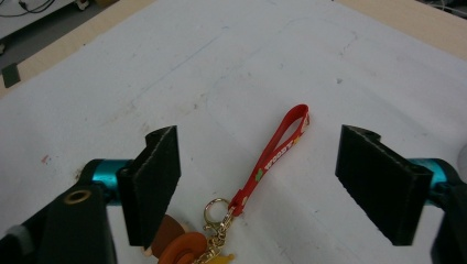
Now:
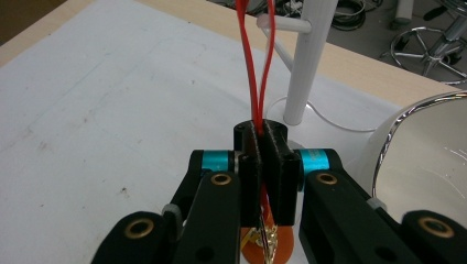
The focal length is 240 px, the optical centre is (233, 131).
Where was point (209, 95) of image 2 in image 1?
[364, 103]
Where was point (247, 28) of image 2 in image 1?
[417, 16]
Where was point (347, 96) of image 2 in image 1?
out of view
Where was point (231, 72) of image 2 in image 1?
[397, 76]
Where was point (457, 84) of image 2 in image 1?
out of view
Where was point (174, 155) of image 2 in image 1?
[312, 180]
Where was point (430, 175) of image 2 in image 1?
out of view
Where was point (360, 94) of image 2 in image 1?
out of view
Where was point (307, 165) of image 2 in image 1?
on the gripper
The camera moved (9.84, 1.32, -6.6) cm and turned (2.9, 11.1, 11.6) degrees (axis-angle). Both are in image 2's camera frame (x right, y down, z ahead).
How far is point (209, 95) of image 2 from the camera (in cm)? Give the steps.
In image 1: (364, 103)
Lens distortion: small
Without the rotation = (364, 103) rotated by (-2.9, -11.1, -11.6) degrees = (302, 98)
Shift in x = 302 − 209 = 93 px
Pixels from centre = 302 − 233 = 69 px
Depth = (focal length × move right − pixels from centre × move ahead) ÷ shift = (240 × 9.84 − 69 × (-6.6)) ÷ 93 = (2361.6 − (-455.4)) ÷ 93 = 2817 ÷ 93 = 30.3 cm
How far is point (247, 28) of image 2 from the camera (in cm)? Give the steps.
In image 1: (417, 16)
Lens distortion: small
Without the rotation = (417, 16) rotated by (-2.9, -11.1, -11.6) degrees = (328, 16)
Shift in x = 328 − 247 = 81 px
Pixels from centre = 328 − 233 = 95 px
Depth = (focal length × move right − pixels from centre × move ahead) ÷ shift = (240 × 9.84 − 95 × (-6.6)) ÷ 81 = (2361.6 − (-627)) ÷ 81 = 2988.6 ÷ 81 = 36.9 cm
